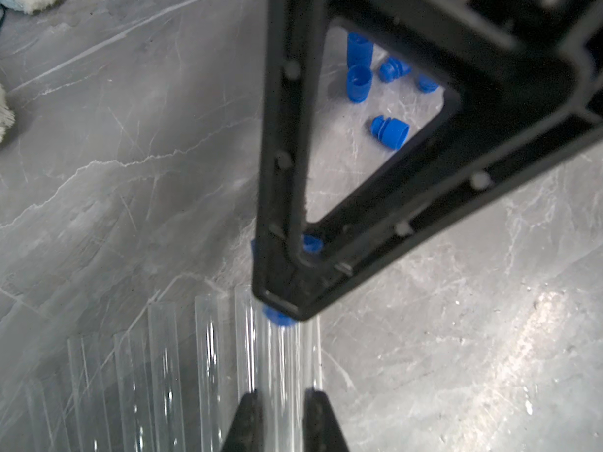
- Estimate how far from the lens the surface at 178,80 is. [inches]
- ~9.3 inches
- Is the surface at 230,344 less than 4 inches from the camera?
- No
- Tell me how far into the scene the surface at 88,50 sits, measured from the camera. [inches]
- ~10.0 inches
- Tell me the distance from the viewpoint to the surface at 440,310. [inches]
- ~7.2 inches
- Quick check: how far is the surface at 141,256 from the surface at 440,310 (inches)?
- ~7.2 inches
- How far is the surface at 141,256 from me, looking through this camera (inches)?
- ~8.3 inches
